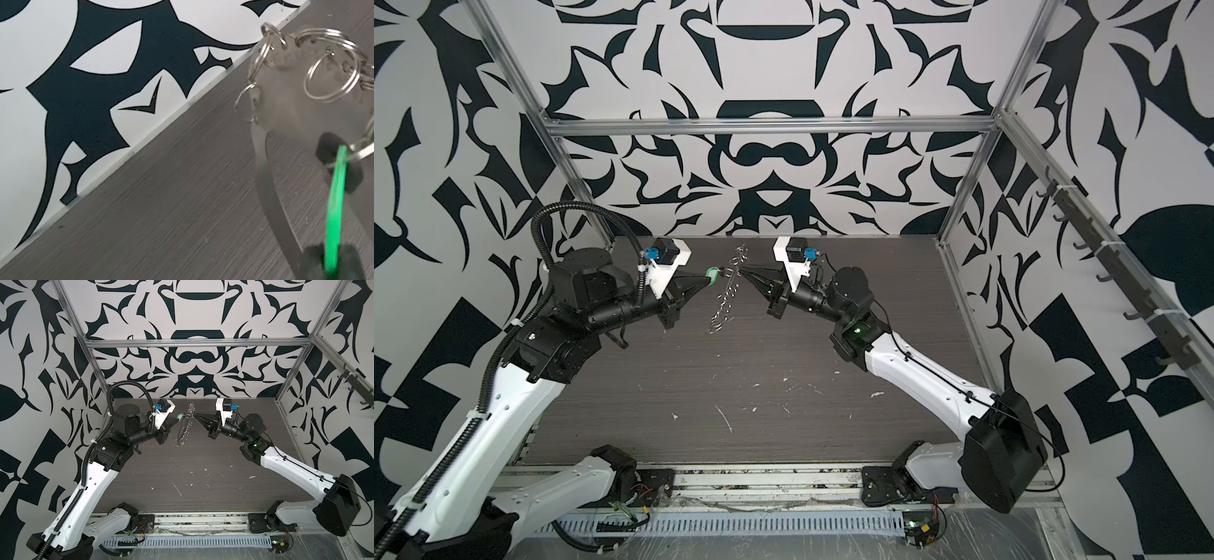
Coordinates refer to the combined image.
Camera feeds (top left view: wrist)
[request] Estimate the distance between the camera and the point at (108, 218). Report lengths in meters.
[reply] 0.643 meters
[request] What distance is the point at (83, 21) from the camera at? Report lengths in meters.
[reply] 0.593 meters
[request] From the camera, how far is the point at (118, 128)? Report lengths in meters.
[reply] 0.706 meters
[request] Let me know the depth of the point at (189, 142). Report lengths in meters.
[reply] 0.671 meters
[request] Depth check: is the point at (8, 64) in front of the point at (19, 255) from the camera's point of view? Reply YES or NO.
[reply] YES
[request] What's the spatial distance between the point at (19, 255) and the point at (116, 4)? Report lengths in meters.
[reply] 0.359 meters
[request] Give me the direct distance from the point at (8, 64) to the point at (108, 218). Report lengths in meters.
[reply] 0.242 meters
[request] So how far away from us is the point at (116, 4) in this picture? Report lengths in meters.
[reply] 0.602 meters
